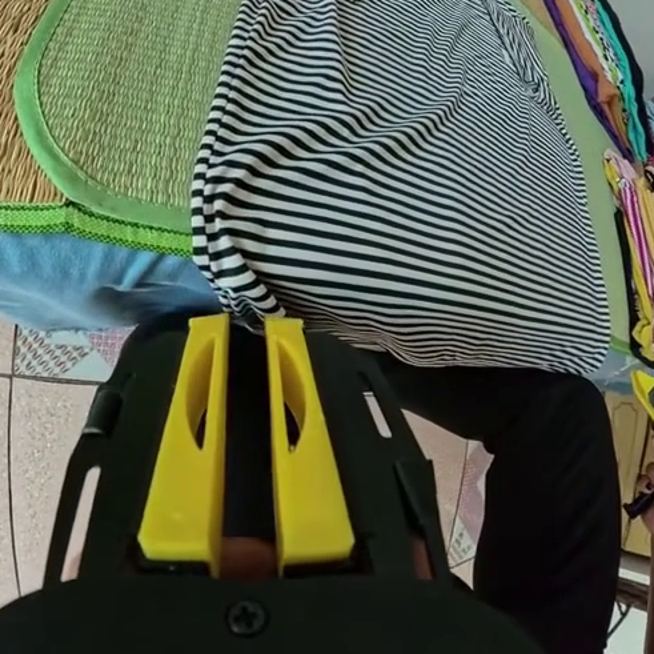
- the point at x=397, y=121 depth beyond the point at x=0, y=73: 21.7 centimetres.
- camera range to the point at x=53, y=67: 21.6 centimetres.
- the point at x=161, y=76 vs the point at x=12, y=376 closest: The point at x=161, y=76.
- distance from camera to the point at x=69, y=346: 84.8 centimetres.
- camera-to-point at x=151, y=68 distance: 26.5 centimetres.
